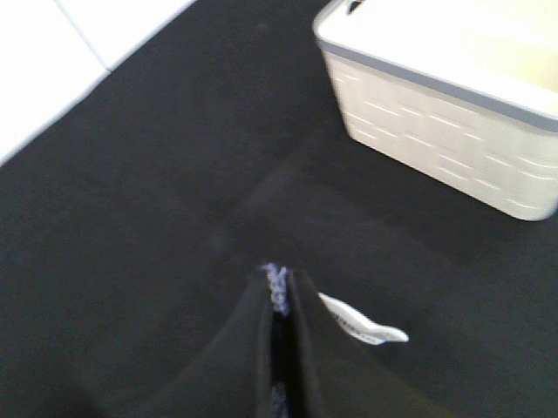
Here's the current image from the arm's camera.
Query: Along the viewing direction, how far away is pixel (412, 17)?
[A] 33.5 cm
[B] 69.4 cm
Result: [B]
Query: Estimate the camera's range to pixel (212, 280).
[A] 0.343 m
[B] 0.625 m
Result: [B]
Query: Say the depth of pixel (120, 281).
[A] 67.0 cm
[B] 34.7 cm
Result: [A]
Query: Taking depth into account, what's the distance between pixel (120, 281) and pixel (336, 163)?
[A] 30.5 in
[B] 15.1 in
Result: [B]
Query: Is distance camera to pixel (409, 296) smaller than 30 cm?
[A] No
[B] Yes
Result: [A]
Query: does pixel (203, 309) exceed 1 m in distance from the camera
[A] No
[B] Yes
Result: [A]
